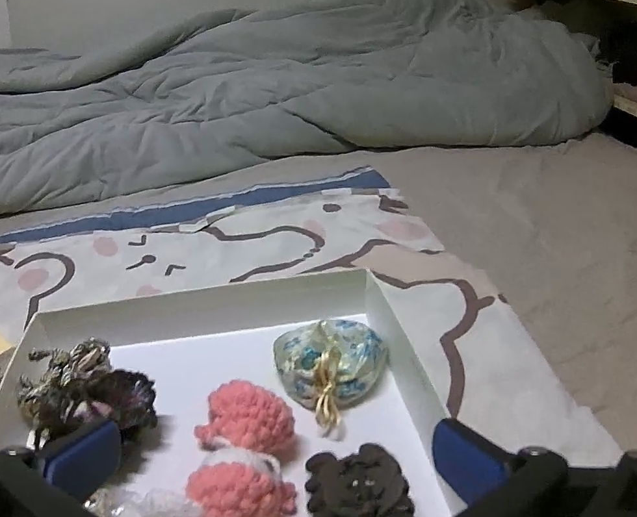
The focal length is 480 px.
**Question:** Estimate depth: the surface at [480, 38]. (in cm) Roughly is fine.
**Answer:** 101 cm

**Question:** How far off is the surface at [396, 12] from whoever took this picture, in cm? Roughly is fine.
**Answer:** 106 cm

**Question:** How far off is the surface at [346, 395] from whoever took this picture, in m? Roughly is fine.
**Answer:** 0.34 m

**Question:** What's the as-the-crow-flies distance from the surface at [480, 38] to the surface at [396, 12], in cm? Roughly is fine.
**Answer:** 21 cm

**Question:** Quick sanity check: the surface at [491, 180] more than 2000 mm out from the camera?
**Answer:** no

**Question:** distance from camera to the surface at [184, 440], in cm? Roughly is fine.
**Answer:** 32 cm

